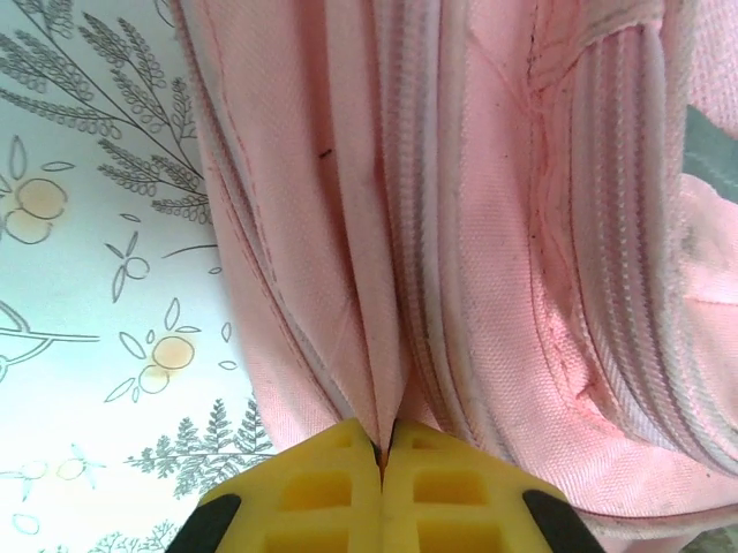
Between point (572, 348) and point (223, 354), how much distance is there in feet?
0.37

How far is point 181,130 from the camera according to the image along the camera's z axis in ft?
0.44

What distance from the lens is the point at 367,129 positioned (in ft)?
0.27

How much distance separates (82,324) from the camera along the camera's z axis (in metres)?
0.13

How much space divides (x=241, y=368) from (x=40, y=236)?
0.243 ft

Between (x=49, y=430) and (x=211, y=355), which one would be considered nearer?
(x=49, y=430)

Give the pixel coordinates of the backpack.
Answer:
(484, 229)

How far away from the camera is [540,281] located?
4.34 inches

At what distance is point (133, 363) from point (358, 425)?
0.295 ft

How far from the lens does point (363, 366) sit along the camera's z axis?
3.46 inches

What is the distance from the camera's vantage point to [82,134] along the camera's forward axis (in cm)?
12.0

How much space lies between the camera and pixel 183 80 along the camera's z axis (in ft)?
0.43

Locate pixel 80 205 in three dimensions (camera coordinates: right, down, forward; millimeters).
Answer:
(-81, -20, 123)

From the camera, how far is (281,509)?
61mm

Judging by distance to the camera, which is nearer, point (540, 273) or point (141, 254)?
point (540, 273)

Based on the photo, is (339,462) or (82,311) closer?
(339,462)

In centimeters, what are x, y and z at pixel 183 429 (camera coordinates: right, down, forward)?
(-6.5, 5.2, 15.3)
